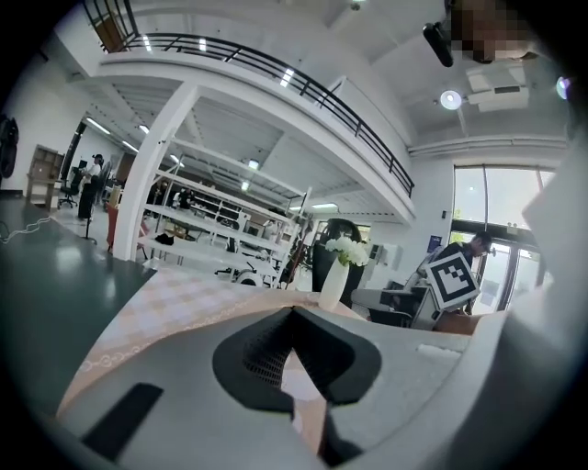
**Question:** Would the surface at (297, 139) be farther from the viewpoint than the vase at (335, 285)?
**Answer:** Yes

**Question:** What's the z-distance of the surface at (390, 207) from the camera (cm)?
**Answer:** 271.6 cm

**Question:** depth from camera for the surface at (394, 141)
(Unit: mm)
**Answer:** 2877 mm

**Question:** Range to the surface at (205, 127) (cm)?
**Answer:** 228.5 cm

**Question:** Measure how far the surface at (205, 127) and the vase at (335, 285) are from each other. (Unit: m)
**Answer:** 3.768 m

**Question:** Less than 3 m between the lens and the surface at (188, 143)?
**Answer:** Yes

